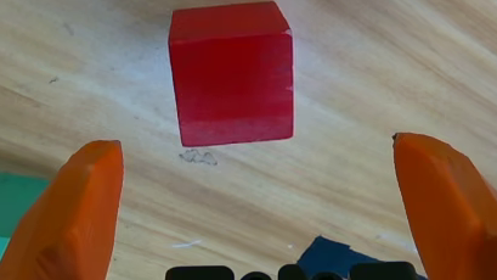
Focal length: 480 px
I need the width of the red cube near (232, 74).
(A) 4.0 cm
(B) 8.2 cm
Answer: A
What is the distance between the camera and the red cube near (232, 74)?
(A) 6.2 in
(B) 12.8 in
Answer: A
